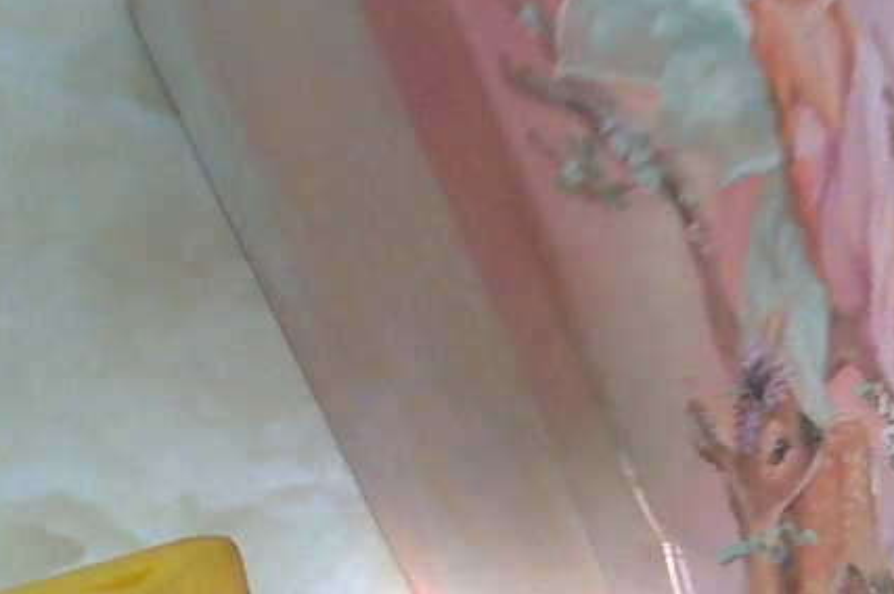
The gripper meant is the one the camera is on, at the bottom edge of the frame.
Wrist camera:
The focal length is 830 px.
sideways offset of the pink box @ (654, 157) from fingertips - right 0.4 inches
the pink box ahead of fingertips along the tool axis - 1.5 inches
wrist-cam vertical offset from the tool axis to the pink box - up 1.5 inches
